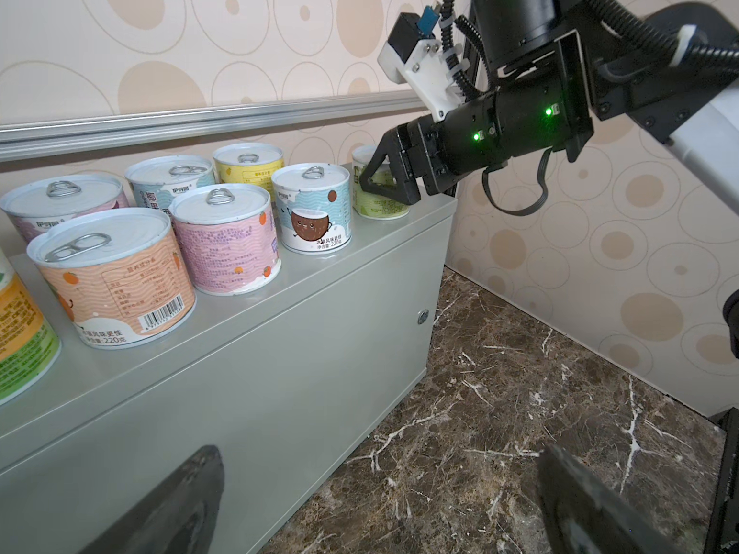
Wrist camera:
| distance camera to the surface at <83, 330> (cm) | 21.4 |
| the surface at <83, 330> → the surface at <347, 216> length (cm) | 21.6 |
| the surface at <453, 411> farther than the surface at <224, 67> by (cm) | 11.0 |
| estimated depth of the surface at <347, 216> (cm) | 32.4 |
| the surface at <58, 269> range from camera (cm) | 18.8 |
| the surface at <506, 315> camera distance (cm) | 79.2 |
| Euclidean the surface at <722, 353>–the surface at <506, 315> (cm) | 39.3 |
